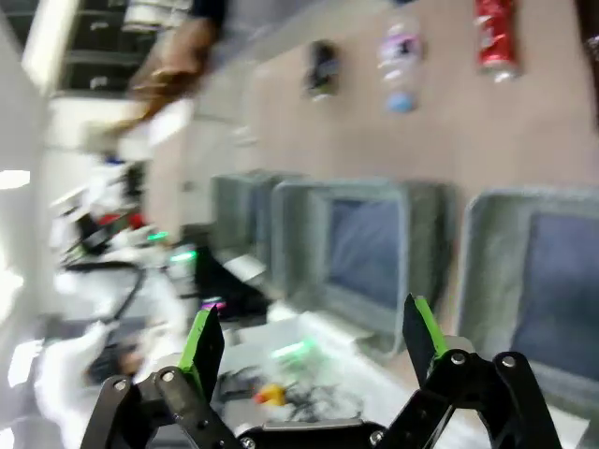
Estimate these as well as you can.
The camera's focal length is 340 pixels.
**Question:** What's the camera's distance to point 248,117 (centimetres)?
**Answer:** Roughly 96.3 centimetres from the viewpoint.

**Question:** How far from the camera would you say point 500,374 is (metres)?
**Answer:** 0.085 metres, roughly.

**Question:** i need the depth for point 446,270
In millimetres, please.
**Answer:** Close to 421 millimetres.

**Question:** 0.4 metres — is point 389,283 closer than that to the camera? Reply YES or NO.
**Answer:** NO.

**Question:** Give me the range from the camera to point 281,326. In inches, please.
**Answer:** It's about 38.0 inches away.

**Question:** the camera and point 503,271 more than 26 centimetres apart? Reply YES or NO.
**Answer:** YES.

